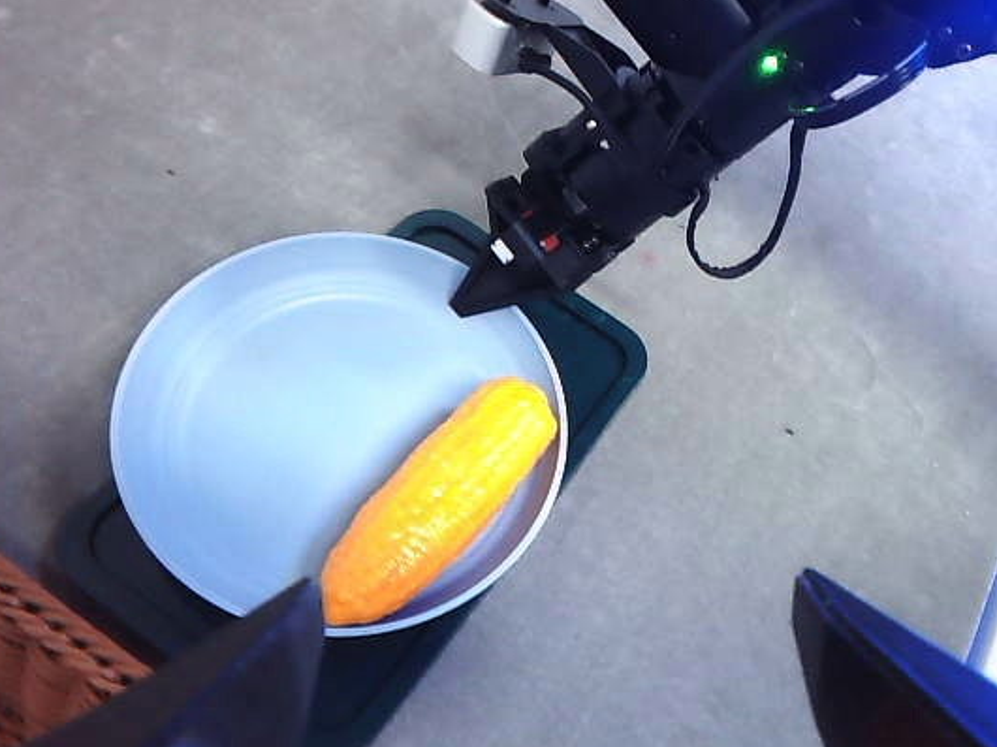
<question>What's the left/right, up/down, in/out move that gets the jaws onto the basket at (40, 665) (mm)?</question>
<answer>183 millimetres left, then 123 millimetres down, then 142 millimetres forward.</answer>
